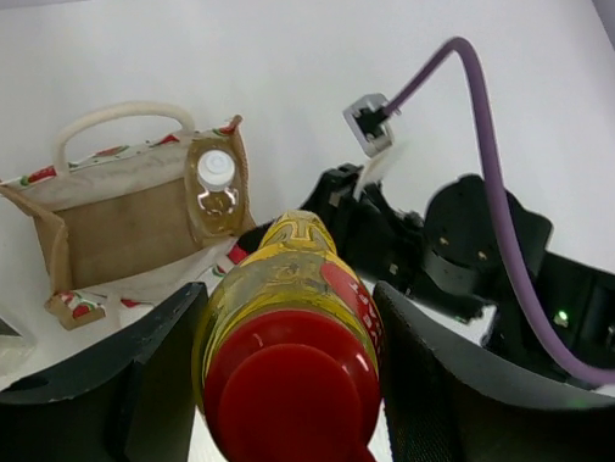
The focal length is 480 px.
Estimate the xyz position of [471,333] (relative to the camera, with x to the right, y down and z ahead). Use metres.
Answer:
(0.188, 0.117, 0.553)

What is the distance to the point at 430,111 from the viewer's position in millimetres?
680

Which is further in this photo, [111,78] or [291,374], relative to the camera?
[111,78]

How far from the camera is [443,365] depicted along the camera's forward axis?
0.084m

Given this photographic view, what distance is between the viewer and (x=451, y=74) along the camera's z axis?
705 mm

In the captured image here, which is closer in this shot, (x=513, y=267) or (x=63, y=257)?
(x=513, y=267)

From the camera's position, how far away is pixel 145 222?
1.769 feet

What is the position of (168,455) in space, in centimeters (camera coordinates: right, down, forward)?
(-3.0, 4.9, 10.2)

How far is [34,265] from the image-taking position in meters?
0.501

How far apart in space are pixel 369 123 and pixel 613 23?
0.732 meters

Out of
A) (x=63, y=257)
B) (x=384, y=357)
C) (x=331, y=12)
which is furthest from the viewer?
(x=331, y=12)

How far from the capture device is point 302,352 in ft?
0.280

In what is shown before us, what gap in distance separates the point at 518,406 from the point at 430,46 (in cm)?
73.0

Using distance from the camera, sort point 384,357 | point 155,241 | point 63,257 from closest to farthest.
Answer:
point 384,357
point 63,257
point 155,241

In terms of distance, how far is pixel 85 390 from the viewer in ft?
0.219

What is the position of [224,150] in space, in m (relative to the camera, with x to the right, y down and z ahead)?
(-0.074, -0.072, 0.422)

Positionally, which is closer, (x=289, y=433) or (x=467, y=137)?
(x=289, y=433)

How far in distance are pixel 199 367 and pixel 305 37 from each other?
62.2 cm

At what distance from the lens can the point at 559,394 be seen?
68 millimetres

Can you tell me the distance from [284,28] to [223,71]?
0.365 feet

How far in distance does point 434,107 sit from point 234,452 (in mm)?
664

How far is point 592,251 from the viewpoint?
699mm

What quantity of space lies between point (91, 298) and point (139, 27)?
1.252 feet
